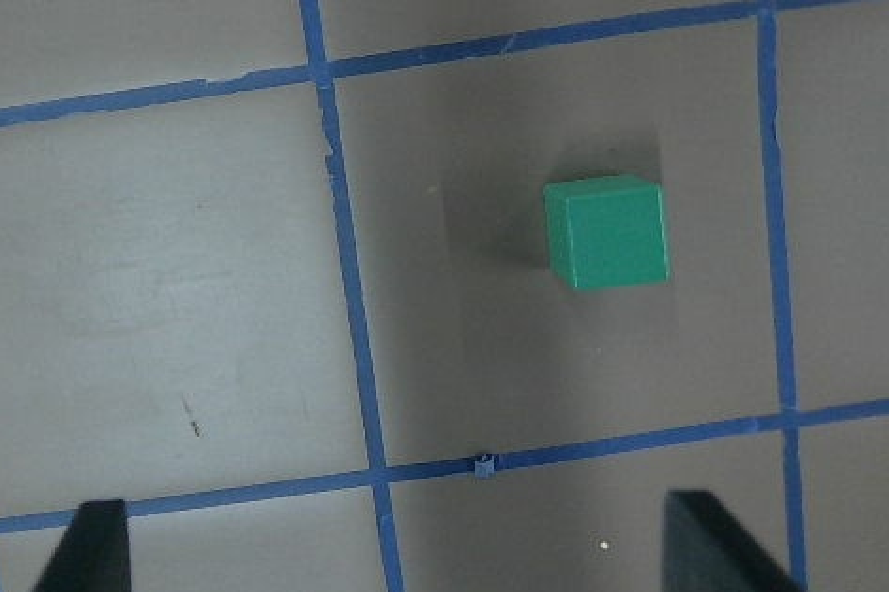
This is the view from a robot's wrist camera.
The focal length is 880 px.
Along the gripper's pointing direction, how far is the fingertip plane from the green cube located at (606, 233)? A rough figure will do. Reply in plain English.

The approach depth from the fingertips to the green cube located at (606, 233) is about 28 centimeters.

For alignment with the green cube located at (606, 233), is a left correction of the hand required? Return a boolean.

False

